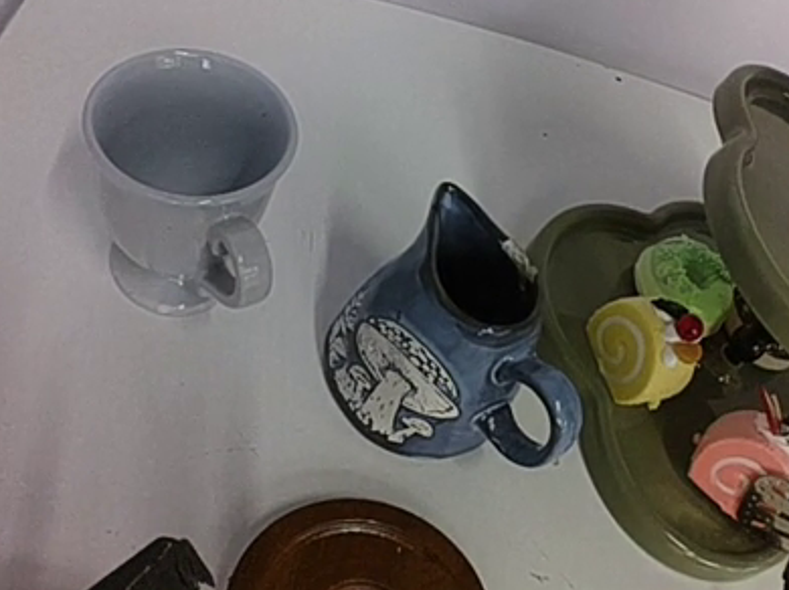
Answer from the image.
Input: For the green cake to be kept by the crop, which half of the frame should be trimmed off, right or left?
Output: Left.
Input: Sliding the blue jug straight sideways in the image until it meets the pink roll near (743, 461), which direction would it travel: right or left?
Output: Right.
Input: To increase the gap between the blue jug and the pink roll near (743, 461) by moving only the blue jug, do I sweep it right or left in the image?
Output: Left.
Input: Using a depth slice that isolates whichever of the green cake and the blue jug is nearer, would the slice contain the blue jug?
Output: Yes.
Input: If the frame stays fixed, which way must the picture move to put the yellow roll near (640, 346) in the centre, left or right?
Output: Left.
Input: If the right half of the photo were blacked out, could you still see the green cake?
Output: No.
